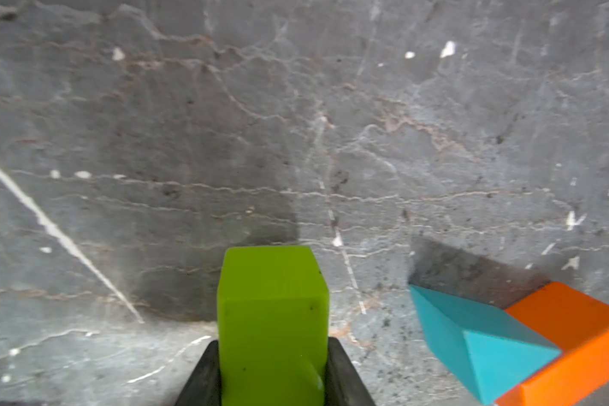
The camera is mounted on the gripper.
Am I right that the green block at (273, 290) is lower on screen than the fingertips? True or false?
False.
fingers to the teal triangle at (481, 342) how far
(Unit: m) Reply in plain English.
From the end effector fingertips to the teal triangle at (481, 342) it is 0.074 m.
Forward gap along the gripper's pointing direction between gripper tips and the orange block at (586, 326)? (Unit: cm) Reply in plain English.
Counting only the direction the gripper points, the orange block at (586, 326) is ahead of the jaw tips by 2.4 cm.
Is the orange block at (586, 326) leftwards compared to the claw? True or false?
False.
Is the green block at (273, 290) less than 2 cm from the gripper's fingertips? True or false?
False.
